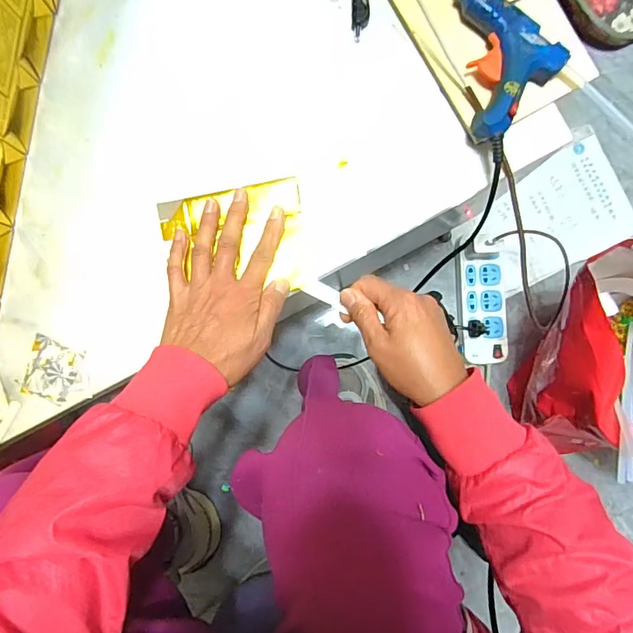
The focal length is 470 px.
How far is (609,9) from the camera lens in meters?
0.752

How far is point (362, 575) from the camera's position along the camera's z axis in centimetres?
28.5

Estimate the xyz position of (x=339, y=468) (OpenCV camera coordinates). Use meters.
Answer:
(0.013, 0.093, 0.281)

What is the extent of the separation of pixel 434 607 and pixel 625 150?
76.5 cm

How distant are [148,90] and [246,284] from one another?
20.1 cm

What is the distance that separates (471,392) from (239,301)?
0.629 feet

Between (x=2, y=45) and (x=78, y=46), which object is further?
(x=78, y=46)

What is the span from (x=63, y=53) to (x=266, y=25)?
0.597 feet

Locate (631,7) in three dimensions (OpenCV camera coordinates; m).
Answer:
(0.490, -0.481, 0.755)

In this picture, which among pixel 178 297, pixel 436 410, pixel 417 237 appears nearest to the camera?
pixel 436 410

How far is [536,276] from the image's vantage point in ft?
2.516

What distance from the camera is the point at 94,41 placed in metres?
0.416

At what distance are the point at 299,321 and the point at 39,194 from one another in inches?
17.10

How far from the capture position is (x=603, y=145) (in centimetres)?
76.8

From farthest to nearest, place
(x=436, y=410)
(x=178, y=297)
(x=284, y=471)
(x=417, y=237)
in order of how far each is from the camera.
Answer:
(x=417, y=237)
(x=178, y=297)
(x=436, y=410)
(x=284, y=471)

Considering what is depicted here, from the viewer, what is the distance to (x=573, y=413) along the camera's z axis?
1.876ft

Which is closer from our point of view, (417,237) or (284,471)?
(284,471)

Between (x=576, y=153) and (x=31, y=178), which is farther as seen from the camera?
(x=576, y=153)

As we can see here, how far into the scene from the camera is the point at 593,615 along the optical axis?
293mm

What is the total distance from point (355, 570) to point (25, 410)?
313 millimetres

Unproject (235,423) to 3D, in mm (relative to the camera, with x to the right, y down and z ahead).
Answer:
(-137, 180, 774)

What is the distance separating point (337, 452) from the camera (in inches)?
11.27

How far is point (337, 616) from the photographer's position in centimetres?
29.5
